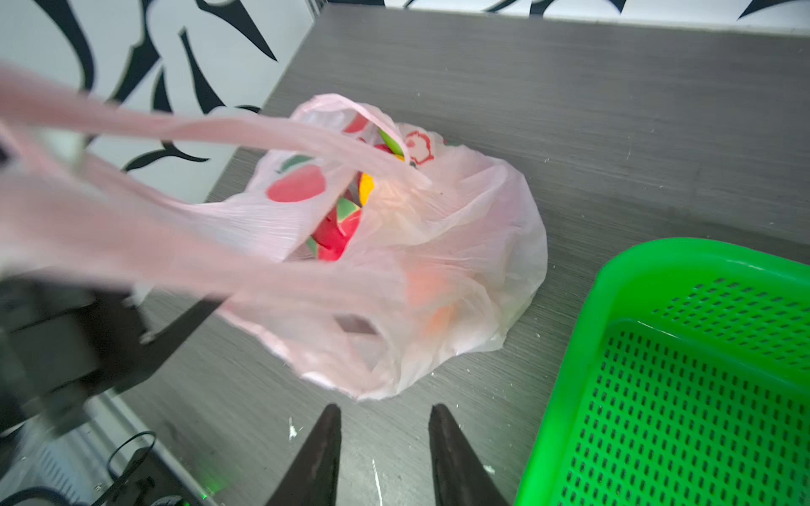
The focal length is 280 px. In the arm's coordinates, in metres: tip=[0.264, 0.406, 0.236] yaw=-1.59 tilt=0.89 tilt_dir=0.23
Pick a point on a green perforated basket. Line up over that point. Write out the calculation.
Green perforated basket: at (676, 420)
Where the gripper would land: (458, 393)
Error right in the picture ≈ 0.177 m
Error up in the picture ≈ -0.017 m
Picture right, in the arm's axes = (cos(yaw), sin(yaw)) = (cos(-1.59), sin(-1.59)) = (-0.019, -1.000)
Picture up, in the arm's axes = (-sin(yaw), cos(yaw)) = (1.000, -0.019)
Move = error right * picture right + error up * picture up = 0.177 * (-0.019, -1.000) + (-0.017) * (1.000, -0.019) = (-0.020, -0.177) m
Target = tip + move = (0.264, 0.406) + (-0.020, -0.177) = (0.244, 0.229) m
Length of the move = sqrt((-0.020)^2 + (-0.177)^2) = 0.178 m
Already lined up (within 0.02 m)? 0.178 >= 0.02, so no
